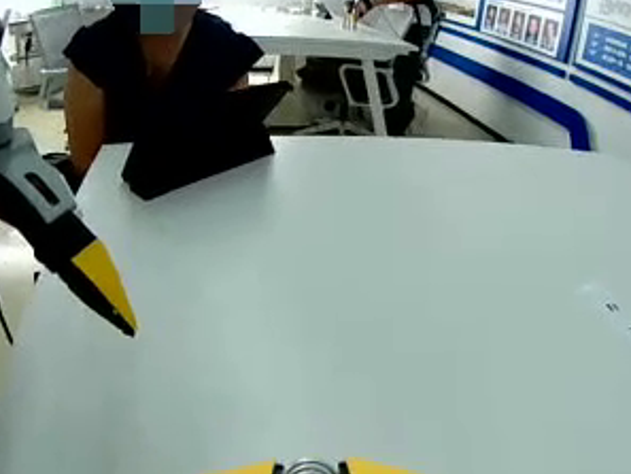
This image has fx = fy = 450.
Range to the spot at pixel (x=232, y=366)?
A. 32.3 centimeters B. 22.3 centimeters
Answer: A
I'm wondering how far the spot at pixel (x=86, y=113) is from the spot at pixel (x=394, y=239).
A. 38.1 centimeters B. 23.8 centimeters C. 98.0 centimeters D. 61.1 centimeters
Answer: D
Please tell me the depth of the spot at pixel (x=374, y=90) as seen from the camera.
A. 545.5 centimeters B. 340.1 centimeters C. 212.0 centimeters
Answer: C
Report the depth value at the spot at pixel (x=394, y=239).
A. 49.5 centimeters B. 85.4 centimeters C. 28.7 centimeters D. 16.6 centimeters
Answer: A
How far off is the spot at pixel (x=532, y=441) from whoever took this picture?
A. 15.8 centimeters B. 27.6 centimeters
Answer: B
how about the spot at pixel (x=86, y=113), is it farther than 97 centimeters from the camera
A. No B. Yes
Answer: A
